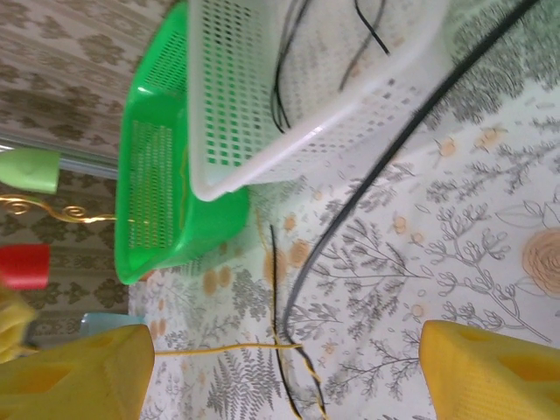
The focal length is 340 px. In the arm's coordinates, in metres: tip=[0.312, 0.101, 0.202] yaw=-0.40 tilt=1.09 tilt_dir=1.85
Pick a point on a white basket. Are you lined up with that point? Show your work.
White basket: pixel (238, 149)
Spot straight below the gripper: (518, 326)
Gap right in the picture: about -0.210 m
Gap up in the picture: about 0.187 m
Picture right, in the arm's axes = (cos(yaw), sin(yaw)) = (cos(-0.40), sin(-0.40)) = (0.921, -0.389)
Picture up, in the arm's axes = (-sin(yaw), cos(yaw)) = (0.389, 0.921)
Move = gap right * picture right + gap up * picture up = -0.210 * (0.921, -0.389) + 0.187 * (0.389, 0.921) = (-0.121, 0.254) m
Target = tip + move = (0.312, 0.101) + (-0.121, 0.254) = (0.191, 0.355) m
Length of the move = sqrt((-0.121)^2 + 0.254^2) = 0.281 m
Lined up (within 0.02 m)? 0.281 >= 0.02, so no
